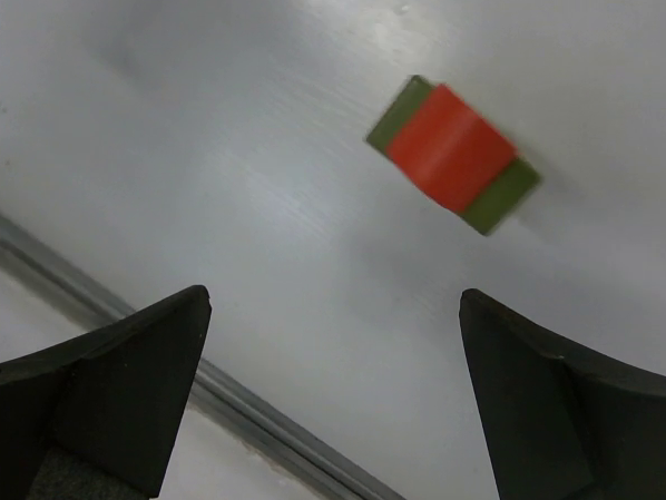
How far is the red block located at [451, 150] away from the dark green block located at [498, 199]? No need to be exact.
From the red block located at [451, 150] to the dark green block located at [498, 199] it is 3cm.
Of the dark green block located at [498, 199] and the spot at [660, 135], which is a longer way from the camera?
Between the dark green block located at [498, 199] and the spot at [660, 135], the one lying at greater depth is the spot at [660, 135].
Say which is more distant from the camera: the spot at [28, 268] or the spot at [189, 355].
Out of the spot at [28, 268] and the spot at [189, 355], the one further from the camera is the spot at [28, 268].
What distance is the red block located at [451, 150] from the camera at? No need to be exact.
From where the picture was taken, the red block located at [451, 150] is about 14cm away.
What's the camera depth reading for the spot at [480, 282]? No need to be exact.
Along the camera's viewing axis, the spot at [480, 282] is 26cm out.
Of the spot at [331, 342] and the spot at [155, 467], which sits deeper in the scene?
Measured from the camera, the farther of the spot at [331, 342] and the spot at [155, 467] is the spot at [331, 342].
